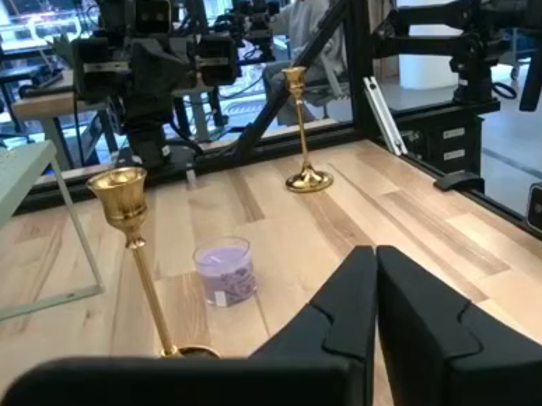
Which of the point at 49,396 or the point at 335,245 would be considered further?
the point at 335,245

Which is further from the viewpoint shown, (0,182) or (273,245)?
(273,245)

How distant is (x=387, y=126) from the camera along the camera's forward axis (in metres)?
0.740

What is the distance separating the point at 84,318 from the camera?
1.487 ft

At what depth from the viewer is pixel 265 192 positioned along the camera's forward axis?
664 mm

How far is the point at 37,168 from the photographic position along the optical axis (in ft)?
1.249

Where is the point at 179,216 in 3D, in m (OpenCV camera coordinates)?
(-0.119, 0.017, 0.634)

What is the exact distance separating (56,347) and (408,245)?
0.338m

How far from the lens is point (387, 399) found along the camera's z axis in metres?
0.297

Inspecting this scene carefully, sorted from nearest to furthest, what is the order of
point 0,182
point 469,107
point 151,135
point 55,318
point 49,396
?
point 49,396
point 0,182
point 55,318
point 151,135
point 469,107

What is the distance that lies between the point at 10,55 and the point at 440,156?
13.166 ft

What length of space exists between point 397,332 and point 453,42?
0.890 m

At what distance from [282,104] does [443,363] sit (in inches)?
28.07

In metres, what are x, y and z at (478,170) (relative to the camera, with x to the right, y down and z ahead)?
(0.425, -0.067, 0.880)

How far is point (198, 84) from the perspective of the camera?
2.005ft

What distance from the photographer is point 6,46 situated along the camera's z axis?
3.872m

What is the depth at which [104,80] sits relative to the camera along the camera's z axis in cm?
57.0

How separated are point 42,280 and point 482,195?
0.518 metres

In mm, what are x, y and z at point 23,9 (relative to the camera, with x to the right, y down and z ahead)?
(-1919, -1525, 3794)

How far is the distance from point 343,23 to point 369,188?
0.308 meters

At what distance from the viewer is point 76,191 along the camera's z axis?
0.754m

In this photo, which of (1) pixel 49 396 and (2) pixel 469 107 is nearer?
(1) pixel 49 396

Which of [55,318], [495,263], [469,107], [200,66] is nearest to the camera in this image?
[495,263]
